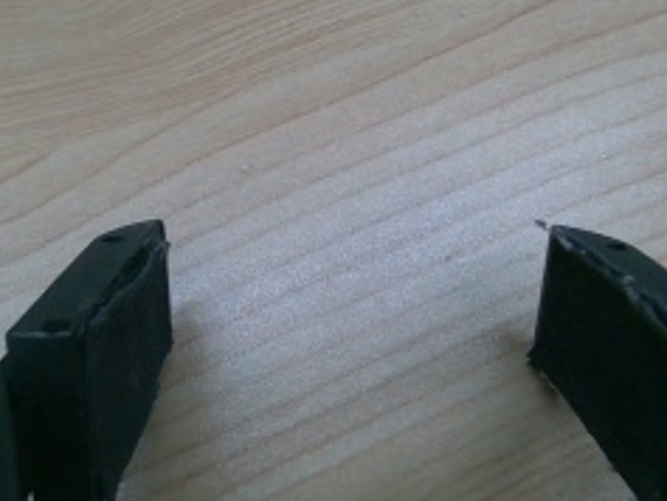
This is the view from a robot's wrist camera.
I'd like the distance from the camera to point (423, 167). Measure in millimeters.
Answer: 124 mm.
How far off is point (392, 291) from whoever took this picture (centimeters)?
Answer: 11.0 cm.
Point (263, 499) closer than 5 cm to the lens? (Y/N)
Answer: N.
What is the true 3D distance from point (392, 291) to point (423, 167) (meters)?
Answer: 0.028 m.
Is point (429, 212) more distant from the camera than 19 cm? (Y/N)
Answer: N.
